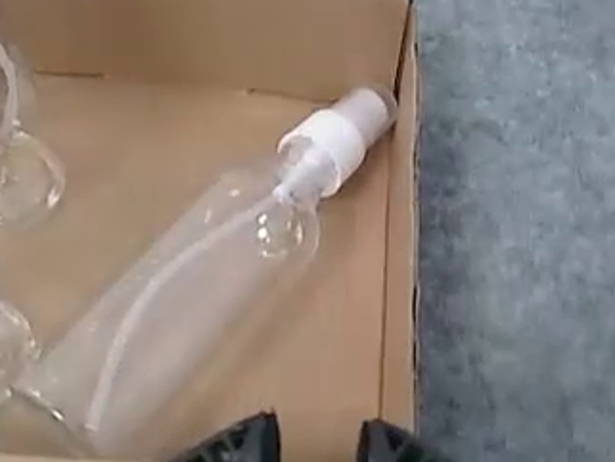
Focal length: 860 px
How far back from the lens is the surface at (94, 415), in inches? -> 10.0
Is it more than 20 in from the camera to the surface at (112, 242)? -> no
I want to know how far the surface at (250, 50) is from the camera. Answer in inches. -> 11.4
What is the distance between the camera and the surface at (129, 188), in inches? -> 11.3
